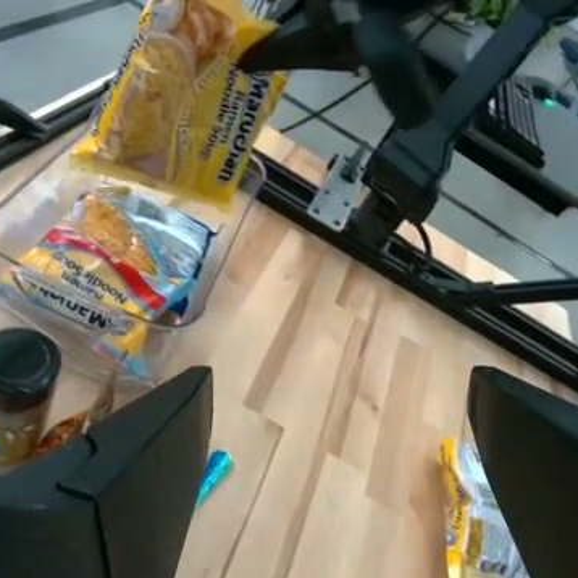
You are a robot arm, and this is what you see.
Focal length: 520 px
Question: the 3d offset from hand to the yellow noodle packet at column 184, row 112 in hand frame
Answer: left: 8.8 centimeters, up: 5.2 centimeters, forward: 27.7 centimeters

